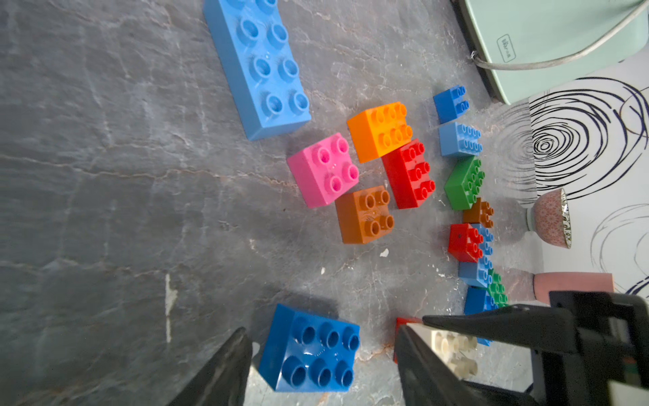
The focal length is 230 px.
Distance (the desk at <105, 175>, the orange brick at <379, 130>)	151 mm
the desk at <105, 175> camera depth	85 mm
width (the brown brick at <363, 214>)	36 mm
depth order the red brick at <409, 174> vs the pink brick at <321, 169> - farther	the red brick
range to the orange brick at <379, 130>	163 mm
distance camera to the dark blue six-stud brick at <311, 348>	110 mm
